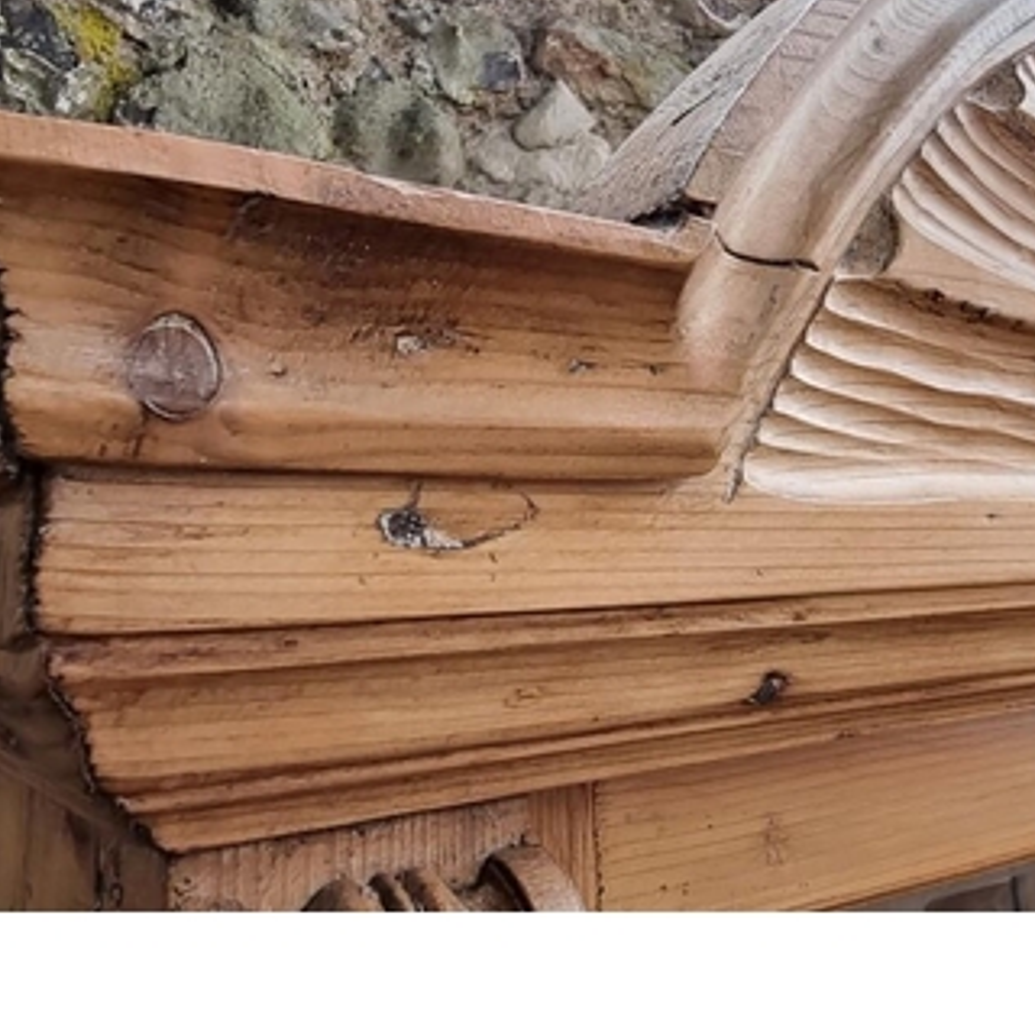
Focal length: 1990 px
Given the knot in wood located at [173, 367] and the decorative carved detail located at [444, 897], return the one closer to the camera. knot in wood
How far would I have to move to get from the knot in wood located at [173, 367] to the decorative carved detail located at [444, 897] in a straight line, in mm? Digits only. 173
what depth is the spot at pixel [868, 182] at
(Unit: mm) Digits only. 598
